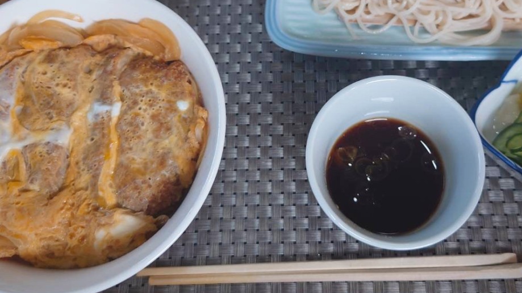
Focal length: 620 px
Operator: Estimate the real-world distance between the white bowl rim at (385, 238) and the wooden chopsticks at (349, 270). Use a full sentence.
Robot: In the real scene, the white bowl rim at (385, 238) and the wooden chopsticks at (349, 270) are separated by 49 millimetres, point to point.
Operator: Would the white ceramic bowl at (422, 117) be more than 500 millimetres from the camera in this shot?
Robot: no
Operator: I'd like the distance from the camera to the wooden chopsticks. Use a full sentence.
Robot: The camera sees the wooden chopsticks at a depth of 332 millimetres.
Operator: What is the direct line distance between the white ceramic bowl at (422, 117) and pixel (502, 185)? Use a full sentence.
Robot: The distance from the white ceramic bowl at (422, 117) to pixel (502, 185) is 66 millimetres.
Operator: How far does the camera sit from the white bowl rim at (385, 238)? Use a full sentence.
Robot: The depth of the white bowl rim at (385, 238) is 294 millimetres.
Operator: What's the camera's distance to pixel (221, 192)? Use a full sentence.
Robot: Seen from the camera, pixel (221, 192) lies at a depth of 356 millimetres.
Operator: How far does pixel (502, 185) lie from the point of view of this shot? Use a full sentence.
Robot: The range from the camera to pixel (502, 185) is 354 millimetres.
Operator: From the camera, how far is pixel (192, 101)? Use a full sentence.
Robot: The camera is separated from pixel (192, 101) by 320 millimetres.
